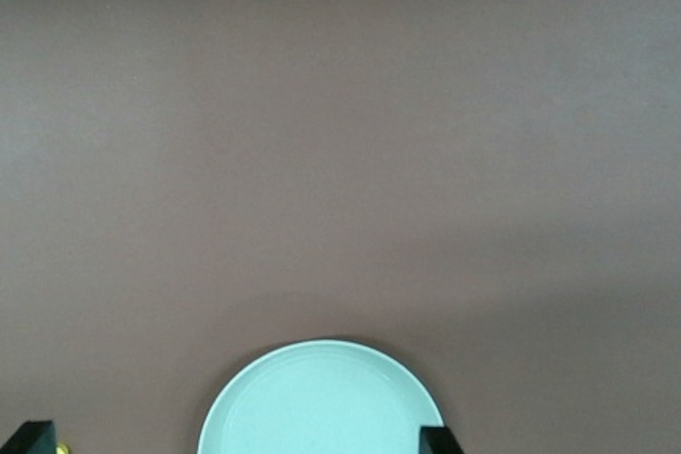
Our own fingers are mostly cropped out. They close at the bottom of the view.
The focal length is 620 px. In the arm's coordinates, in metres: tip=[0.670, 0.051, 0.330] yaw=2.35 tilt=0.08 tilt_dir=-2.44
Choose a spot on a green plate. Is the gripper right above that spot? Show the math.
Green plate: at (308, 434)
Where the gripper would land: (263, 274)
Error right in the image ≈ 0.035 m
Error up in the image ≈ -0.131 m
Image right, in the arm's axes = (cos(yaw), sin(yaw)) = (cos(2.35), sin(2.35)) = (-0.703, 0.711)
Image up, in the arm's axes = (-sin(yaw), cos(yaw)) = (-0.711, -0.703)
Move = error right × image right + error up × image up = 0.035 × (-0.703, 0.711) + (-0.131) × (-0.711, -0.703) = (0.069, 0.117) m
Target = tip + move = (0.670, 0.051) + (0.069, 0.117) = (0.739, 0.168) m
Length of the move = √(0.069² + 0.117²) = 0.136 m
Lined up (within 0.02 m)? 0.136 ≥ 0.02, so no
